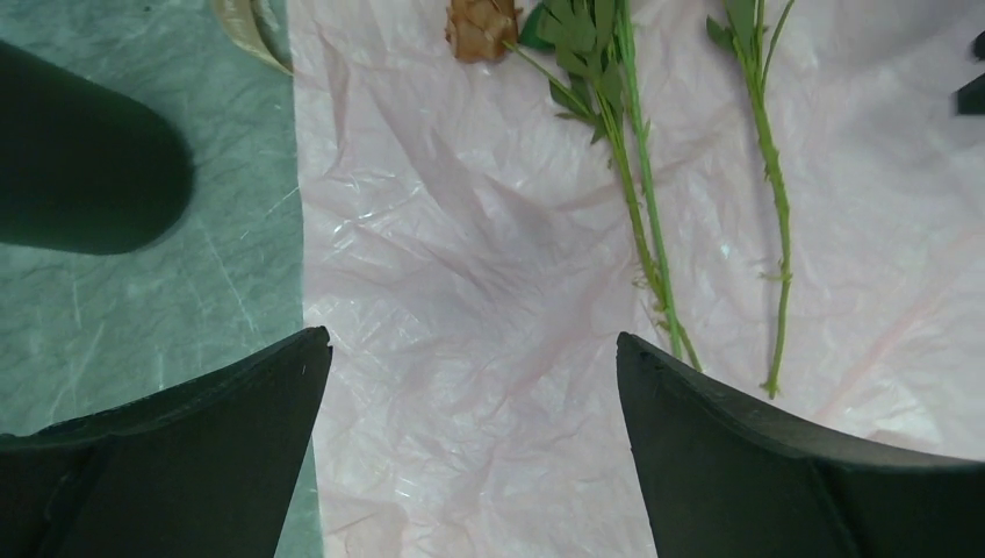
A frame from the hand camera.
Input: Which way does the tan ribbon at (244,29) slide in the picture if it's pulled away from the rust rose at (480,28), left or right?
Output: Left.
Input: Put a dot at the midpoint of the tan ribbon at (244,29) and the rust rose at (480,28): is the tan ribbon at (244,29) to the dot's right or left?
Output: Left.
